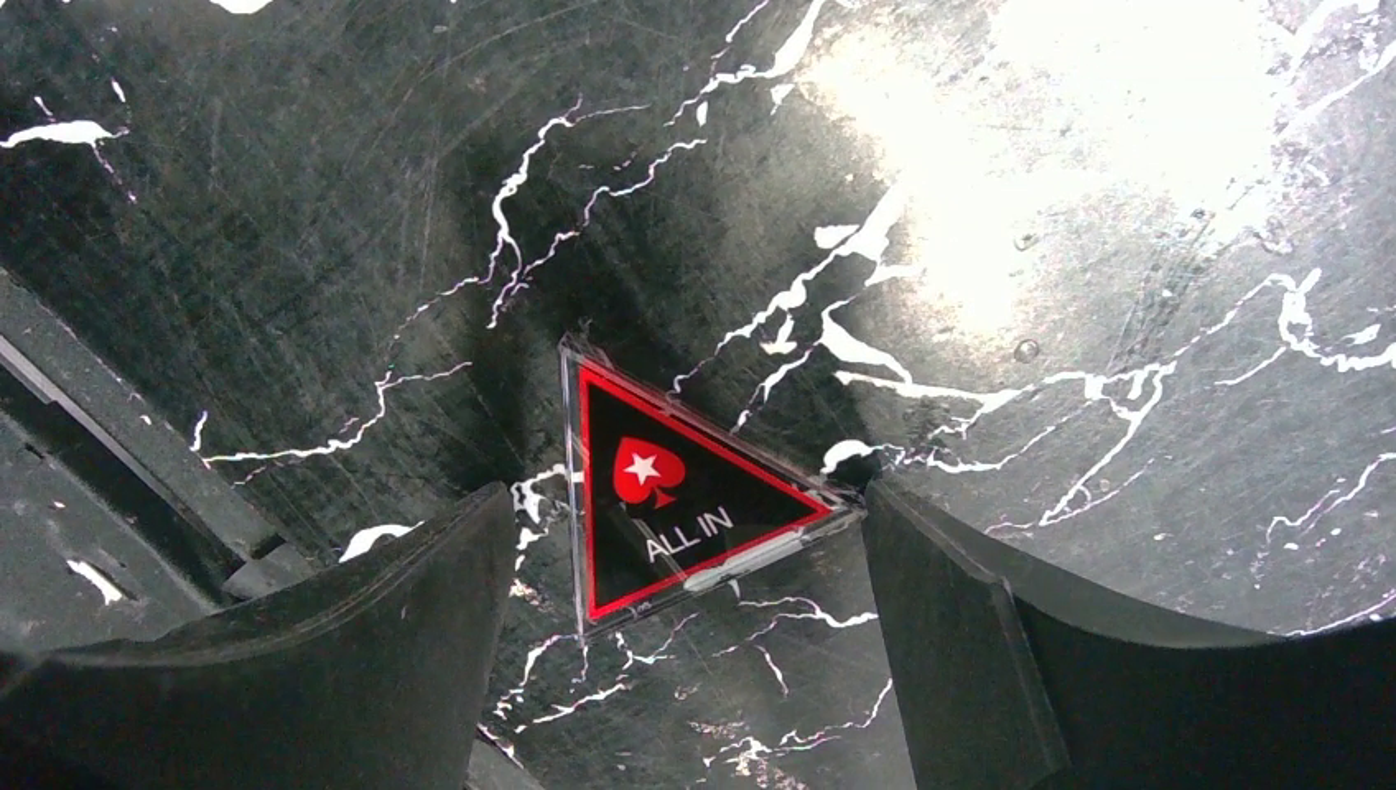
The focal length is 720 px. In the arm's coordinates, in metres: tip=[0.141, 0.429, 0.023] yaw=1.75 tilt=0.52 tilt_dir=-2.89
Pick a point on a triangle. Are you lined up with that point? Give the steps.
Triangle: at (695, 509)
Spot straight below the gripper: (690, 493)
Error right in the image ≈ 0.001 m
Error up in the image ≈ -0.003 m
Image right, in the arm's axes = (cos(yaw), sin(yaw)) = (cos(1.75), sin(1.75)) = (-0.178, 0.984)
Image up, in the arm's axes = (-sin(yaw), cos(yaw)) = (-0.984, -0.178)
Move = error right × image right + error up × image up = 0.001 × (-0.178, 0.984) + (-0.003) × (-0.984, -0.178) = (0.003, 0.002) m
Target = tip + move = (0.141, 0.429) + (0.003, 0.002) = (0.144, 0.431) m
Distance to move = √(0.003² + 0.002²) = 0.004 m
Lined up (within 0.02 m)? 0.004 < 0.02, so yes
